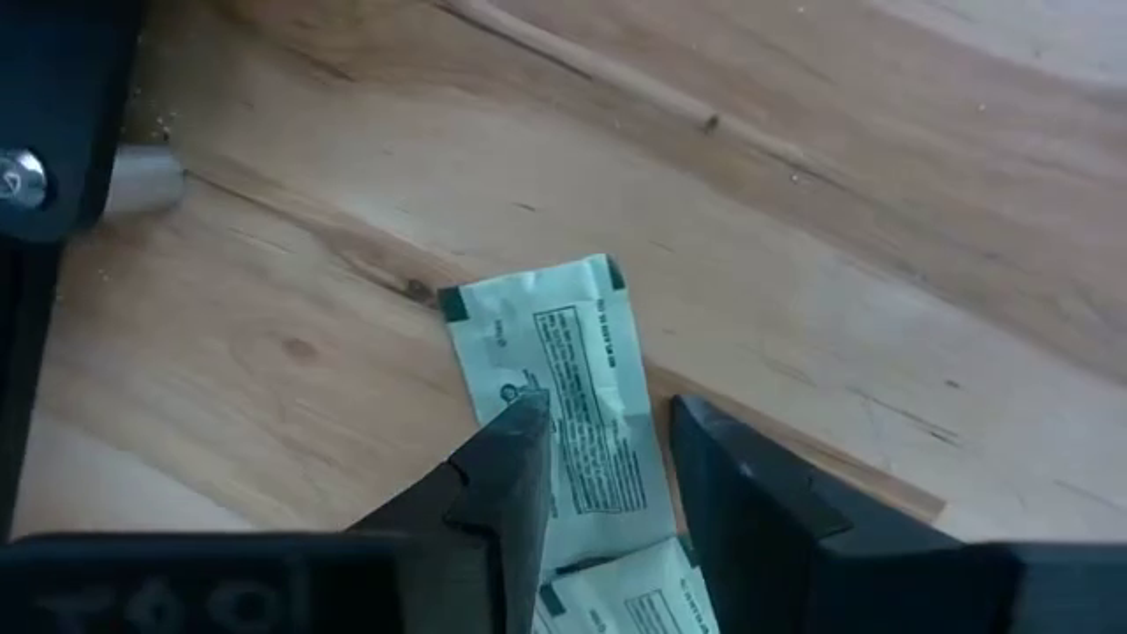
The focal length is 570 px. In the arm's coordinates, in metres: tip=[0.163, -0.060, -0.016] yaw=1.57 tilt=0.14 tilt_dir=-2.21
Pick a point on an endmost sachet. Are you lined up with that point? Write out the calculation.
Endmost sachet: pixel (555, 360)
Going straight down, the gripper lands at: (620, 421)
Offset right in the picture ≈ -0.011 m
Offset up in the picture ≈ 0.013 m
Picture right, in the arm's axes = (cos(yaw), sin(yaw)) = (cos(1.57), sin(1.57)) = (0.001, 1.000)
Picture up, in the arm's axes = (-sin(yaw), cos(yaw)) = (-1.000, 0.001)
Move = offset right × picture right + offset up × picture up = -0.011 × (0.001, 1.000) + 0.013 × (-1.000, 0.001) = (-0.013, -0.011) m
New position = tip + move = (0.163, -0.060) + (-0.013, -0.011) = (0.150, -0.071) m
Distance to move = √((-0.013)² + (-0.011)²) = 0.017 m
Lined up (within 0.02 m)? 0.017 < 0.02, so yes
